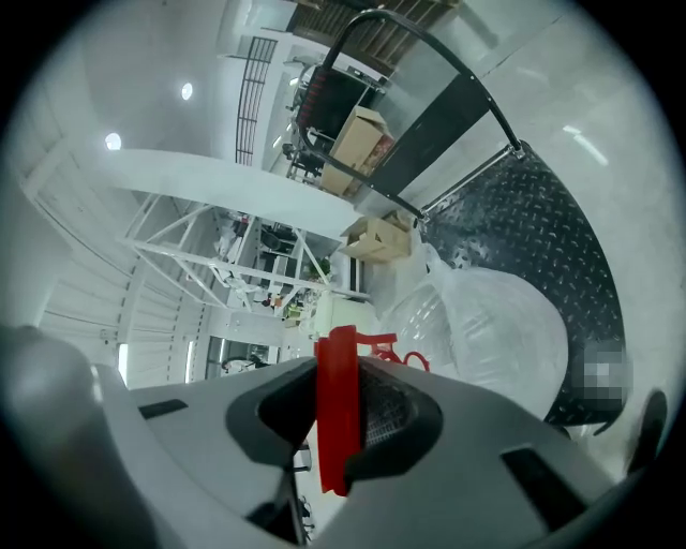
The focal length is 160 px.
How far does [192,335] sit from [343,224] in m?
5.69

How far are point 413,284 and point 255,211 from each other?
1.16 meters

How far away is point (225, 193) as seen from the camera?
0.89m

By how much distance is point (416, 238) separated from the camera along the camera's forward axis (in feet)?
3.17

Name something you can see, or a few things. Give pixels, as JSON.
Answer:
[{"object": "red handle", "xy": [333, 413]}]

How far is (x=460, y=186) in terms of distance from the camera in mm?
524

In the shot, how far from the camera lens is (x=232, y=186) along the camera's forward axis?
89.0 centimetres

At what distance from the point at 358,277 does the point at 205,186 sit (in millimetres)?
1341

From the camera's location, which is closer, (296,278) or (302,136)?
(302,136)

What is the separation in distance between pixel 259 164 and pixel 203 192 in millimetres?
7258

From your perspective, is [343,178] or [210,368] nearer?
[343,178]

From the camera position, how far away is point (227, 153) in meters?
5.18

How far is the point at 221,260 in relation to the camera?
103.6cm

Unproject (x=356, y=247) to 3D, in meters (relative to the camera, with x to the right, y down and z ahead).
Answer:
(0.108, -0.201, 1.035)

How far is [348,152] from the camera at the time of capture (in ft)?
3.09

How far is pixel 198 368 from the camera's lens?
383.1cm

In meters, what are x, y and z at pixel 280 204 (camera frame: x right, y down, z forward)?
(-0.410, -0.511, 1.028)
